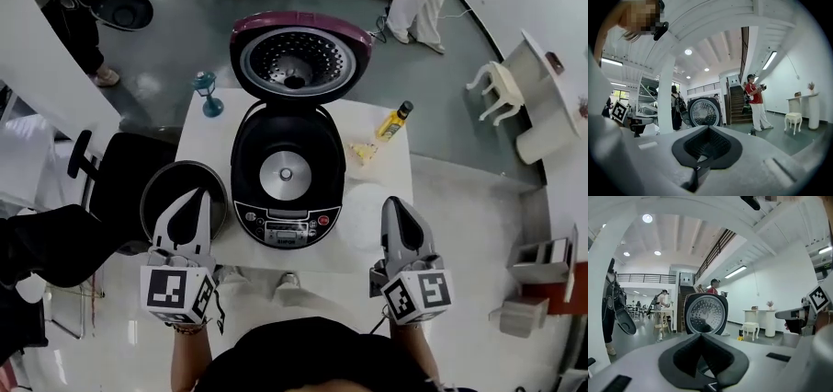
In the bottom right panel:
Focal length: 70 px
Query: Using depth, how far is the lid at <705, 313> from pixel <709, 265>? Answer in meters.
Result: 3.335 m.
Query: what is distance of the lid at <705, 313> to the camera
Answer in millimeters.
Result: 393 mm.
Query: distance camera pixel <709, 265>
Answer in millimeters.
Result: 3400 mm.
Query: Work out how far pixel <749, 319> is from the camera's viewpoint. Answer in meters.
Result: 2.208 m.
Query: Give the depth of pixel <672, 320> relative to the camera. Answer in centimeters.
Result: 209.3 cm.
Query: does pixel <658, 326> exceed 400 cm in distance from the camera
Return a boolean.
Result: False
